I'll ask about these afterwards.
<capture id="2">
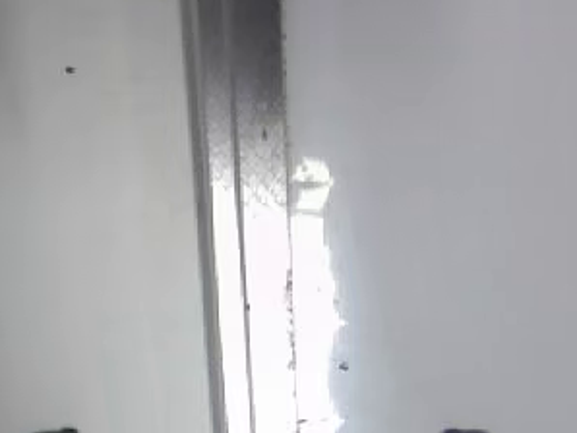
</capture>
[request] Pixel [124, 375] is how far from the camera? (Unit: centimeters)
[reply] Roughly 20.5 centimeters.
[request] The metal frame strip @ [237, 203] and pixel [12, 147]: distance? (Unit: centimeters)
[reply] Roughly 4.6 centimeters.
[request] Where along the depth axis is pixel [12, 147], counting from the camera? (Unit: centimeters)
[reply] Roughly 18.6 centimeters.
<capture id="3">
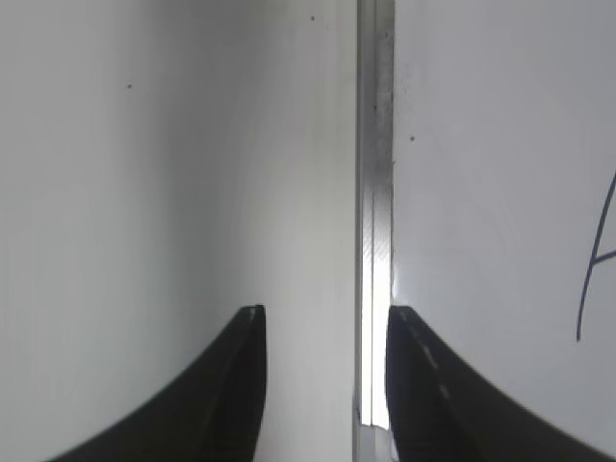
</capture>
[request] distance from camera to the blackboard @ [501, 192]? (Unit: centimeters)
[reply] Roughly 26.8 centimeters.
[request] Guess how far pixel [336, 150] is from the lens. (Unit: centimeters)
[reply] Roughly 26.8 centimeters.
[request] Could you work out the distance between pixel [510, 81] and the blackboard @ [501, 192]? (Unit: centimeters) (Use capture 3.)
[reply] Roughly 6.1 centimeters.
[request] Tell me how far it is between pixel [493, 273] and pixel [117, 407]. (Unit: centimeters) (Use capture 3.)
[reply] Roughly 23.3 centimeters.
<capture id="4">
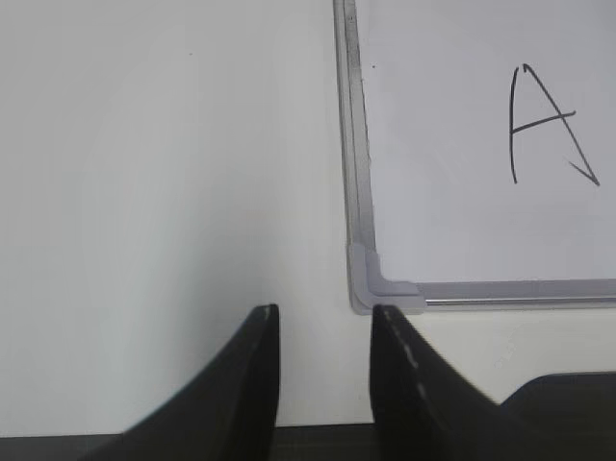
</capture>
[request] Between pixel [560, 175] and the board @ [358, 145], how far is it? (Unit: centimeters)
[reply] Roughly 15.5 centimeters.
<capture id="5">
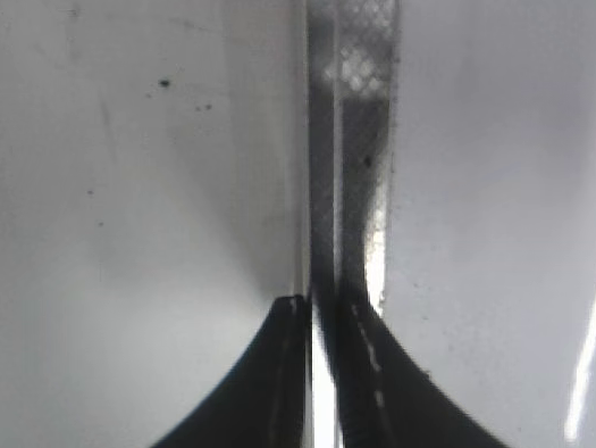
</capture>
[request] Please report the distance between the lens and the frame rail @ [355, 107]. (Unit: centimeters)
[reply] Roughly 10.1 centimeters.
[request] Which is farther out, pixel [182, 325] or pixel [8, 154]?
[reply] Pixel [182, 325].
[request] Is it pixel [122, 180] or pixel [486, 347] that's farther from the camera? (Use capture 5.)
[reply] Pixel [486, 347].
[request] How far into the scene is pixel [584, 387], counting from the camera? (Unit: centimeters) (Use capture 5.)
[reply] Roughly 14.6 centimeters.
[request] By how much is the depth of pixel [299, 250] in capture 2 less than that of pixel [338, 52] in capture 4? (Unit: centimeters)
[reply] 21.6 centimeters.
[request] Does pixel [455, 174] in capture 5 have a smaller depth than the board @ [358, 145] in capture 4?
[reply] Yes.
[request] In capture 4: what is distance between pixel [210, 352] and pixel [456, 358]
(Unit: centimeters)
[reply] Roughly 16.2 centimeters.
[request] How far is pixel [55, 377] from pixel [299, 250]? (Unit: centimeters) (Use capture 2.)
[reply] Roughly 6.0 centimeters.
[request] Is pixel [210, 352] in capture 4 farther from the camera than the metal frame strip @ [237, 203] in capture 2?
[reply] Yes.
